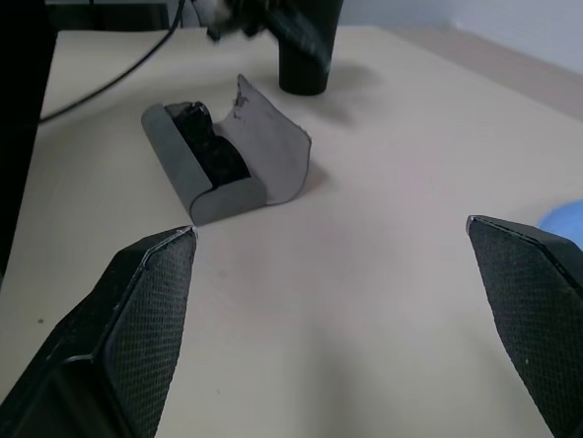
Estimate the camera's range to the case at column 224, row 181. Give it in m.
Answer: 0.277 m
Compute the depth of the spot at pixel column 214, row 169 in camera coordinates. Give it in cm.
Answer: 28.8 cm
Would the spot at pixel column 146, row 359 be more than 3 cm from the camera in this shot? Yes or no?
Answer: yes
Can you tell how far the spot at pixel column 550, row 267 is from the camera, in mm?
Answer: 69 mm
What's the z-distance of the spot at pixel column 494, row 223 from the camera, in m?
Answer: 0.089 m
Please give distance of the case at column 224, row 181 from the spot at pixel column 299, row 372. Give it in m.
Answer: 0.143 m
